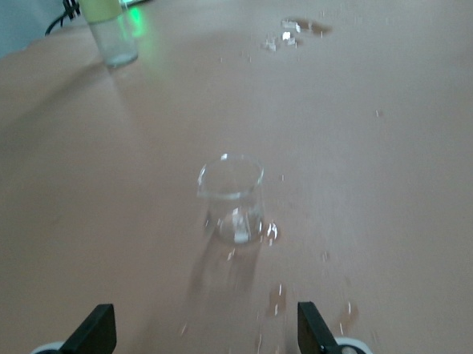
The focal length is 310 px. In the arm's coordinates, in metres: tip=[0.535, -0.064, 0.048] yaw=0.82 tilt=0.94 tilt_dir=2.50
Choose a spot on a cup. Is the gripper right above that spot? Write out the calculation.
Cup: pixel (228, 180)
Going straight down, the gripper lands at: (225, 349)
Gap right in the image ~ 0.006 m
Gap up in the image ~ 0.166 m
Image right, in the arm's axes = (cos(yaw), sin(yaw)) = (cos(0.82), sin(0.82)) = (0.682, 0.731)
Image up, in the arm's axes = (-sin(yaw), cos(yaw)) = (-0.731, 0.682)
Move = gap right * image right + gap up * image up = 0.006 * (0.682, 0.731) + 0.166 * (-0.731, 0.682) = (-0.117, 0.118) m
New position = tip + move = (0.535, -0.064) + (-0.117, 0.118) = (0.418, 0.054) m
Length of the move = sqrt((-0.117)**2 + 0.118**2) = 0.166 m
Lined up (within 0.02 m)? 0.166 >= 0.02, so no
